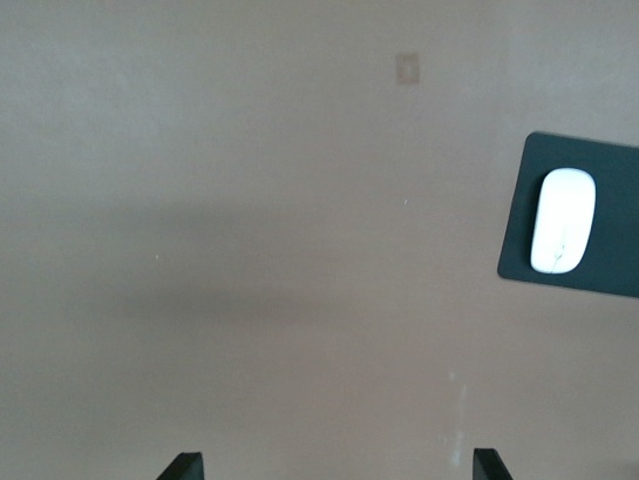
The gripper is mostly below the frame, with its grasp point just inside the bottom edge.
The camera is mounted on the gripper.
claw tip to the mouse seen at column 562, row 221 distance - 16 inches
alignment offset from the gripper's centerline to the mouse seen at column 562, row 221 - 8 inches to the right and 4 inches up
